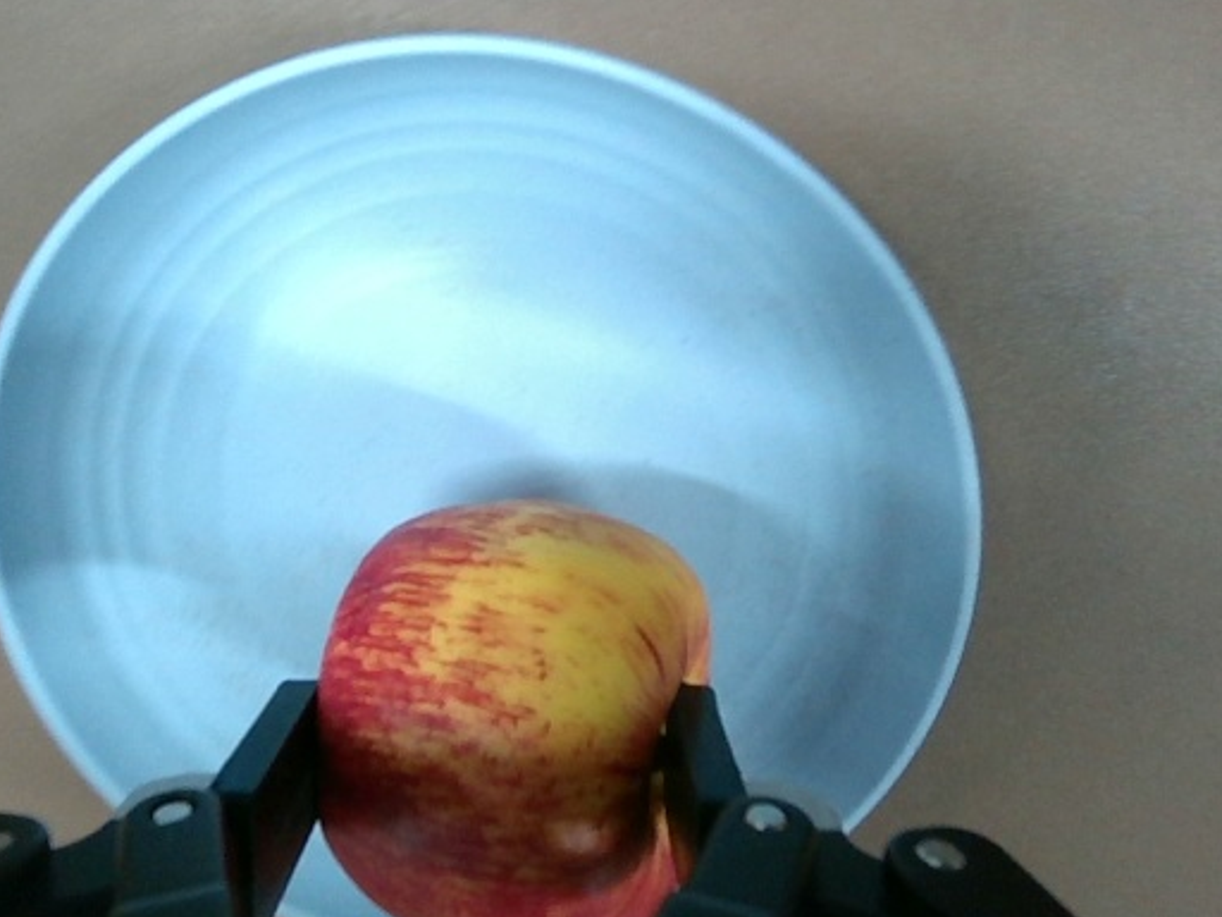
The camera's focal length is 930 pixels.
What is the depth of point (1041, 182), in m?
0.181
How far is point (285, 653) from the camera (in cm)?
21.4
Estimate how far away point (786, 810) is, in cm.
11.5
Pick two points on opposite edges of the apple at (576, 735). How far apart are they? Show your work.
True span ≈ 6.0 cm
Endpoints: (321, 741), (722, 732)
Apparent span = √((722 − 321)² + (741 − 732)²) = 401 px
